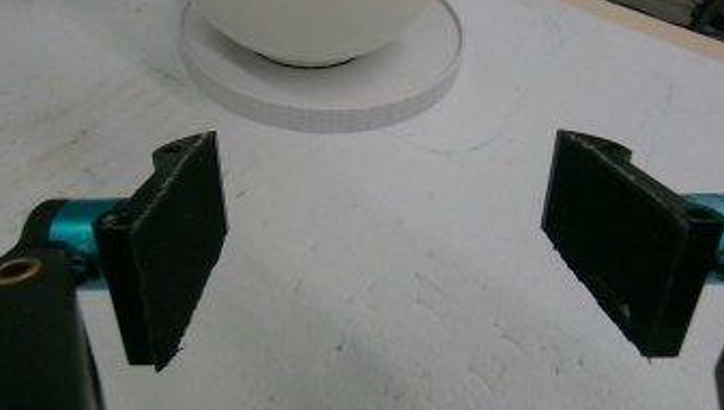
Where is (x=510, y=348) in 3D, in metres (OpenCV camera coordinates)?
(0.053, 0.051, 0.170)

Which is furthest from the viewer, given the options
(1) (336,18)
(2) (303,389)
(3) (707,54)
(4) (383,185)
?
(3) (707,54)

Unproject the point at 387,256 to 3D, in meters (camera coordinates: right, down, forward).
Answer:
(0.010, 0.021, 0.190)

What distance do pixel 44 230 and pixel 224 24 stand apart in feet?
0.51

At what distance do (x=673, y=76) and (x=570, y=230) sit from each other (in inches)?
10.04

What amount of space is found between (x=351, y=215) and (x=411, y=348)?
0.06 m

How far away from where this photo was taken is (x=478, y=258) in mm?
193

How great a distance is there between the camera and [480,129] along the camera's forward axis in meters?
0.24

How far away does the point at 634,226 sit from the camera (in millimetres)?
86

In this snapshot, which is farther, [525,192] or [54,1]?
[54,1]

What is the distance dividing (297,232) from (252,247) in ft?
0.06

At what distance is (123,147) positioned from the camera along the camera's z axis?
21.2 centimetres

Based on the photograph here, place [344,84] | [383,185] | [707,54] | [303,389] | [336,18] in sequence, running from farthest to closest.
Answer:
1. [707,54]
2. [344,84]
3. [383,185]
4. [336,18]
5. [303,389]

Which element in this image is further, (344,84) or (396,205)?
(344,84)

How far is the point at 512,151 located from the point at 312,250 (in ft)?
0.38

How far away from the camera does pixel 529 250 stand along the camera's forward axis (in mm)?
199

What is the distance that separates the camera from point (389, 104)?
0.23 m

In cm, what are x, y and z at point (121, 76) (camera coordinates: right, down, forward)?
(-12.9, -6.9, 24.3)

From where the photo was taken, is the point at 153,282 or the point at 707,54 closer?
the point at 153,282

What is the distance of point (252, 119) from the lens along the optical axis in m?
0.23

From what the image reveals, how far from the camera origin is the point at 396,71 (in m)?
0.25

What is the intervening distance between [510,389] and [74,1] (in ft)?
1.07

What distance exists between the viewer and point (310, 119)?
22.6 cm
